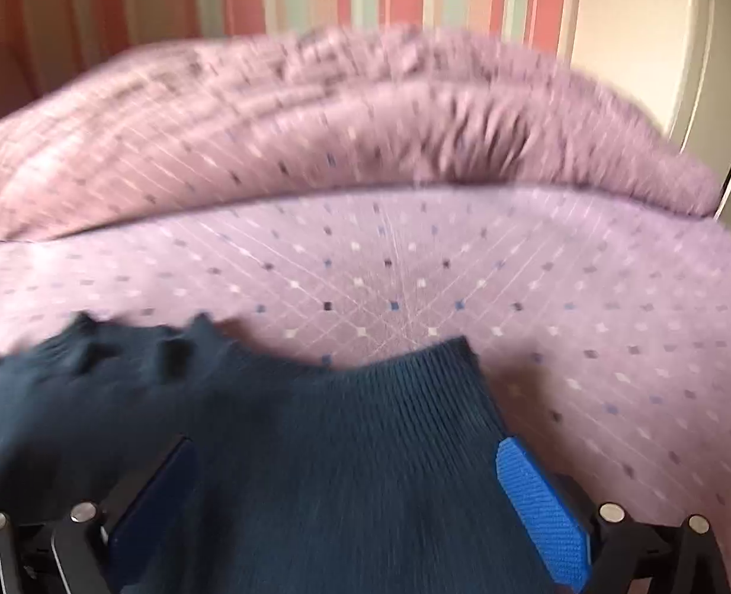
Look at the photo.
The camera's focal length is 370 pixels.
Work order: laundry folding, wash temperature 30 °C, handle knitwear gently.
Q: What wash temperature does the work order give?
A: The work order gives a wash temperature of 30 °C.
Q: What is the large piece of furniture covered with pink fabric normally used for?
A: It looks like a bed, which is normally used for sleeping.
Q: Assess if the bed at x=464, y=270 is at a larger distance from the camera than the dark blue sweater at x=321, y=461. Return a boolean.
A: true
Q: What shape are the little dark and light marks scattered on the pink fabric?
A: They are small squares.
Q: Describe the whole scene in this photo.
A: A dark blue ribbed piece of fabric, which looks like a garment, lies on pinkish bedding with a pattern of small squares and thin lines. Behind it is a puffy heap of similar patterned bedding, and a striped surface is in the background. Two gripper fingers reach in from the bottom corners, with a bright blue pad on the right one.
